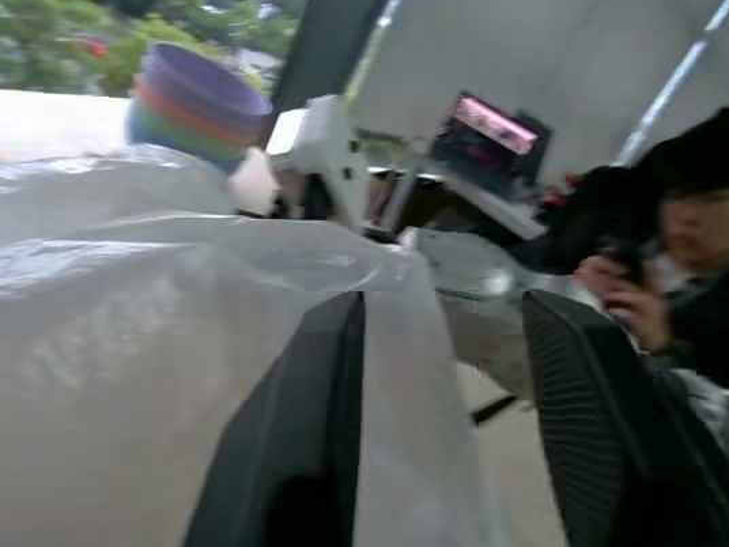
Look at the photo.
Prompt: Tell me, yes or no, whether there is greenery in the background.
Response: Yes, there is greenery in the background at the upper left.

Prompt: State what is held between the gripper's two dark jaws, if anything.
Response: Nothing, the jaws are open

Prompt: Can you tell how far the person at (698, 248) is from the camera? Roughly is fine. Don't use digits.
Response: thirty-five inches

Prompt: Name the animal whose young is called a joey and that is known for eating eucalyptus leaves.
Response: The koala has young called joeys and eats eucalyptus leaves.

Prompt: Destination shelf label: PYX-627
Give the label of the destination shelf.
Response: PYX-627

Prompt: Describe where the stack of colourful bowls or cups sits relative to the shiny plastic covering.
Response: The colourful stack is behind the shiny plastic covering, near its far edge.

